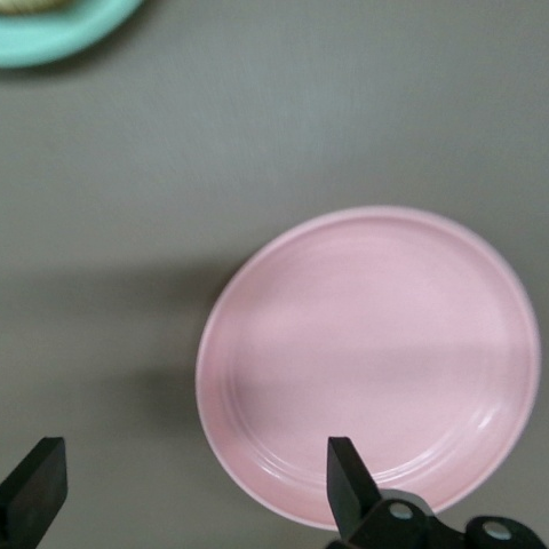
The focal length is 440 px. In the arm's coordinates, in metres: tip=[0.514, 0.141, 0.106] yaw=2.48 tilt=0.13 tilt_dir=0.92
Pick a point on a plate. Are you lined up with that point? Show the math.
Plate: pixel (378, 326)
Going straight down, the gripper lands at: (206, 357)
Gap right in the image: about 0.104 m
Gap up in the image: about 0.008 m
Image right, in the arm's axes = (cos(yaw), sin(yaw)) = (cos(2.48), sin(2.48)) = (-0.789, 0.614)
Image up, in the arm's axes = (-sin(yaw), cos(yaw)) = (-0.614, -0.789)
Move = gap right * image right + gap up * image up = 0.104 * (-0.789, 0.614) + 0.008 * (-0.614, -0.789) = (-0.087, 0.058) m
Target = tip + move = (0.514, 0.141) + (-0.087, 0.058) = (0.427, 0.199) m
Distance to move = sqrt((-0.087)^2 + 0.058^2) = 0.105 m
Lined up (within 0.02 m)? 0.105 >= 0.02, so no
